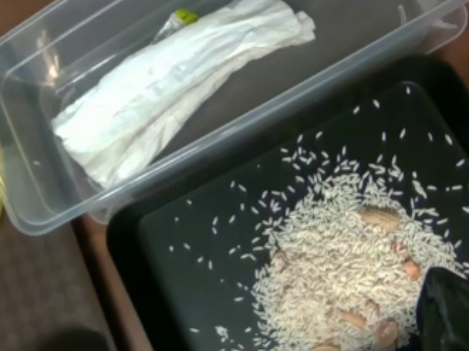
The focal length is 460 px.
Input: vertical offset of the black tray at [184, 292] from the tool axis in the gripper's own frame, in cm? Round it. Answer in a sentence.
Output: Go 19 cm down.
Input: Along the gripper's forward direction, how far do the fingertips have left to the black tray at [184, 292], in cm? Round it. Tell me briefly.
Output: 21 cm ahead.
